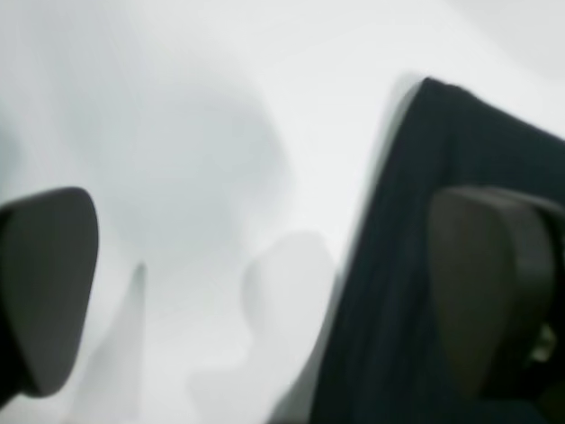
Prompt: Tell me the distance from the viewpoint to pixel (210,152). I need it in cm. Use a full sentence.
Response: The camera sees pixel (210,152) at a depth of 17.6 cm.

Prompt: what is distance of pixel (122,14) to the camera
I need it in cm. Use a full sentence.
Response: The camera sees pixel (122,14) at a depth of 18.2 cm.

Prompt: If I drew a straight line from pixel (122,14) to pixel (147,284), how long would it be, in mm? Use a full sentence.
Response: In the real scene, pixel (122,14) and pixel (147,284) are separated by 100 mm, point to point.

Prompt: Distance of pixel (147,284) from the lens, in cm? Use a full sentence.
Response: Along the camera's viewing axis, pixel (147,284) is 16.6 cm out.

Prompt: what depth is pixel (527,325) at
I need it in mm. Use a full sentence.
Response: Seen from the camera, pixel (527,325) lies at a depth of 70 mm.

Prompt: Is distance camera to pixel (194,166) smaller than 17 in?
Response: Yes

